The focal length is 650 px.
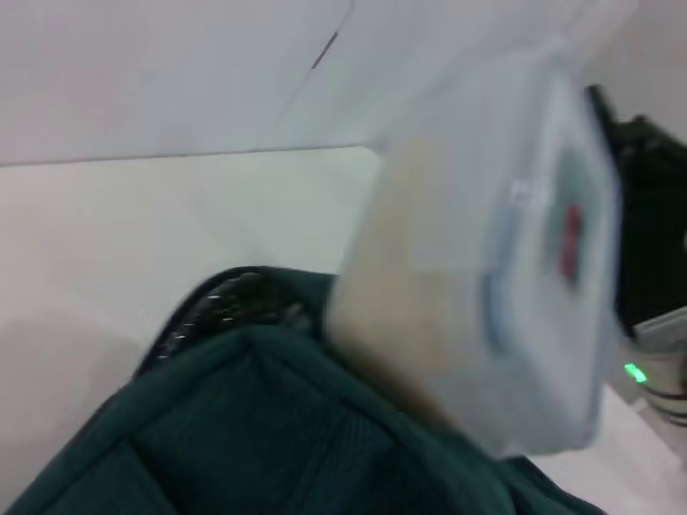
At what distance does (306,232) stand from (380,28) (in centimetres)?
21.1

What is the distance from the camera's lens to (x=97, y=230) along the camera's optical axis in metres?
0.432

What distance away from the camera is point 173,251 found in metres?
0.465

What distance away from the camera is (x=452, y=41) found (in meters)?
0.786

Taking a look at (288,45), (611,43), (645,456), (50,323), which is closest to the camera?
(50,323)

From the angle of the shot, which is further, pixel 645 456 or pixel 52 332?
pixel 645 456

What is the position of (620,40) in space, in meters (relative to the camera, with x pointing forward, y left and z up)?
(1.450, -0.624, 0.485)

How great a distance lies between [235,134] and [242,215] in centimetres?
8.5

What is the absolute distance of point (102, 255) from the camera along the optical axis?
41.8cm

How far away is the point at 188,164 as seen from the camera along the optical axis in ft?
1.835

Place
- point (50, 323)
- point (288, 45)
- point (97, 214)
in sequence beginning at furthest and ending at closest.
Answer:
point (288, 45)
point (97, 214)
point (50, 323)

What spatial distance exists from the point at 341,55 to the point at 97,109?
261 mm

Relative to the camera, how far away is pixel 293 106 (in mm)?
629

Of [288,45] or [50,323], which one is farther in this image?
[288,45]

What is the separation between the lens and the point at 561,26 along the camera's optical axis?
107.6 centimetres

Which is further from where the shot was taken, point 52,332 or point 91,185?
point 91,185

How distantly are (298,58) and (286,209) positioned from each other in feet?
0.446

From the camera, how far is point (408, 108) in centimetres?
86.2

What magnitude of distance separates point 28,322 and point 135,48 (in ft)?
0.609

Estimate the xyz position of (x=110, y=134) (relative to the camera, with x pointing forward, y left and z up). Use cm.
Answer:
(46.7, 16.1, 8.9)

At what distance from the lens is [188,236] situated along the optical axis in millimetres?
489

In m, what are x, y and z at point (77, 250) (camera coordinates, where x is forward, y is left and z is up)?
(0.408, 0.160, 0.006)

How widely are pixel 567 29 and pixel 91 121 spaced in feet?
3.005
